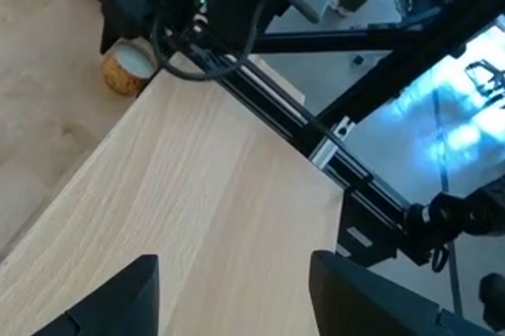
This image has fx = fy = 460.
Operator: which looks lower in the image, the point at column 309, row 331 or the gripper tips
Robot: In the image, the point at column 309, row 331 appears lower than the gripper tips.
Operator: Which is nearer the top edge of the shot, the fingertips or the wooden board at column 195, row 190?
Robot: The wooden board at column 195, row 190 is closer to the top edge than the fingertips.
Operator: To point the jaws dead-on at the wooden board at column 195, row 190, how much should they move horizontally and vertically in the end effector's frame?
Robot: It's 0.2 inches to the left and 2.2 inches down.
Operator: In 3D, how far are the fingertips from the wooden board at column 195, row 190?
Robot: The wooden board at column 195, row 190 is 8.3 inches away.
